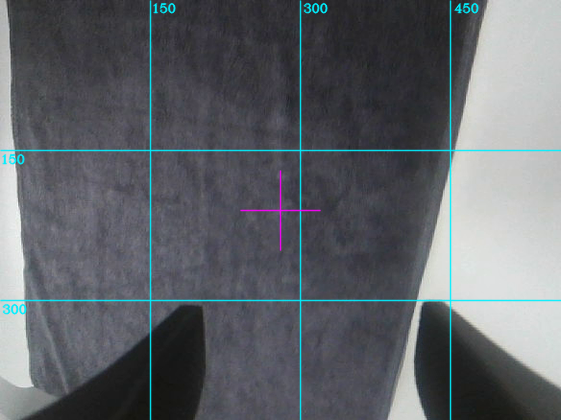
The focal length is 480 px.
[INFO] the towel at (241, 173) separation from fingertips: 6.6 inches
